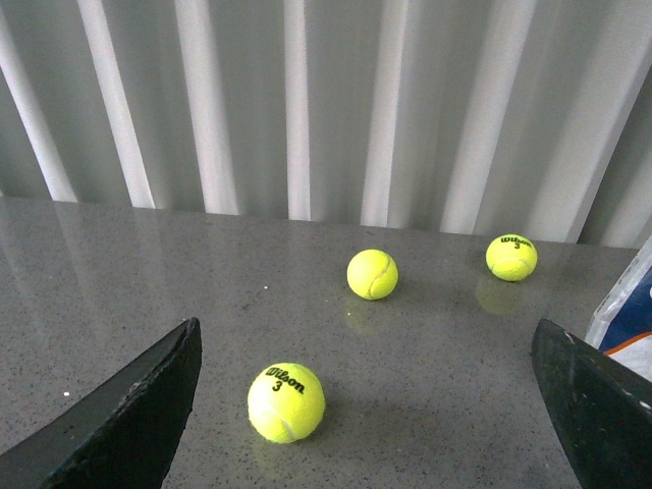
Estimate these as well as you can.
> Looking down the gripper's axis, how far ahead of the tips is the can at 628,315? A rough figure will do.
Counting only the direction the gripper points, the can at 628,315 is ahead of the jaw tips by 18 cm.
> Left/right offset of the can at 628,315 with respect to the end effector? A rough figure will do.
The lateral move that lines the hand up with the can at 628,315 is 24 cm right.
